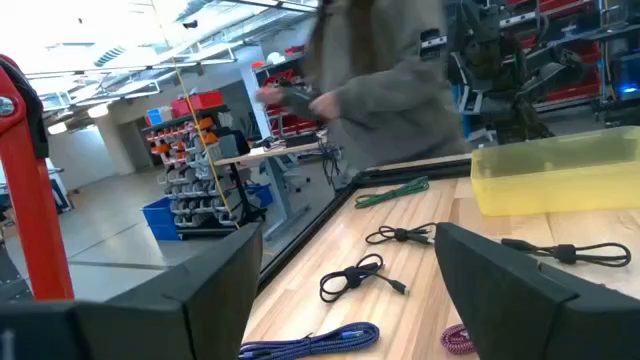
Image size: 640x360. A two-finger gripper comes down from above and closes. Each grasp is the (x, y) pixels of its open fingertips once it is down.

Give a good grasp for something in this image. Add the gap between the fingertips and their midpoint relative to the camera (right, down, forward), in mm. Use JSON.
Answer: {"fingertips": [[552, 241], [556, 270]], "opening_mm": 64, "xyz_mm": [277, 86, 383]}

